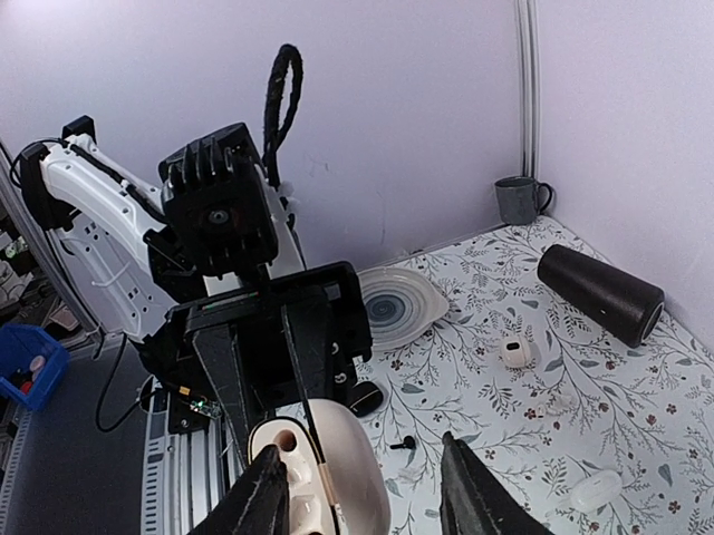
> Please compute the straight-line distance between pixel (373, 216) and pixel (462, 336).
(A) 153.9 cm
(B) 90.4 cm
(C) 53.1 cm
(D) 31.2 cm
D
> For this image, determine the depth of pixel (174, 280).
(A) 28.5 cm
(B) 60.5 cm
A
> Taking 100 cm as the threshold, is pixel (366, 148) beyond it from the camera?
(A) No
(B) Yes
A
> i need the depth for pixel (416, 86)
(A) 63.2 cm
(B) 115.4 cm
A
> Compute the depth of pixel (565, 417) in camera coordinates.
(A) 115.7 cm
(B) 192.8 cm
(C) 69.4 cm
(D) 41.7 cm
D
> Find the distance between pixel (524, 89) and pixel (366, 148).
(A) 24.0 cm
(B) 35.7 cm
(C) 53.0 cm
B
